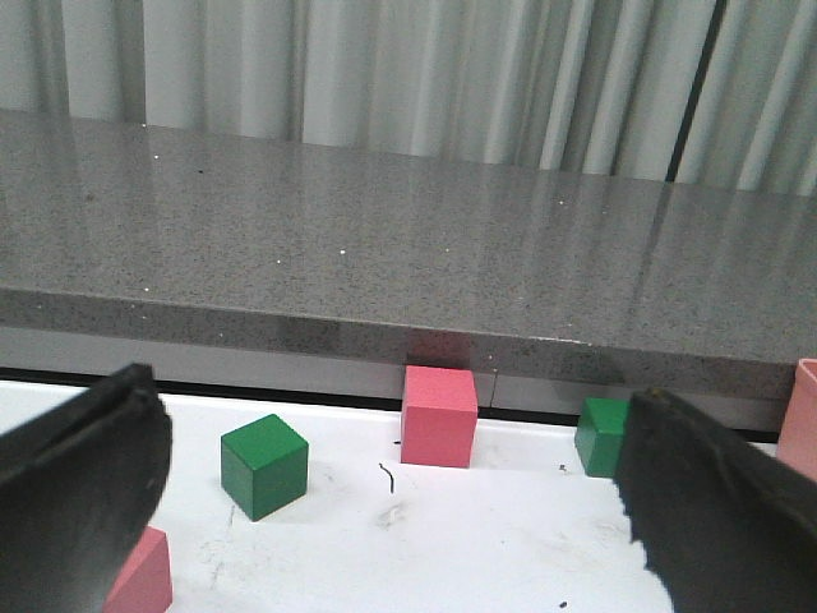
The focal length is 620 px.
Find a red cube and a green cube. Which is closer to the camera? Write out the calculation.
Red cube: pixel (438, 424), depth ≈ 51.5 cm
Green cube: pixel (264, 454), depth ≈ 45.8 cm
Comparison: 45.8 < 51.5
Closer: green cube
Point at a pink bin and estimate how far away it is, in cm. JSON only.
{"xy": [798, 434], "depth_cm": 54.7}
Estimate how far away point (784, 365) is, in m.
0.56
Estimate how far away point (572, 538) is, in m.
0.48
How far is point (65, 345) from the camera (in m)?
0.57
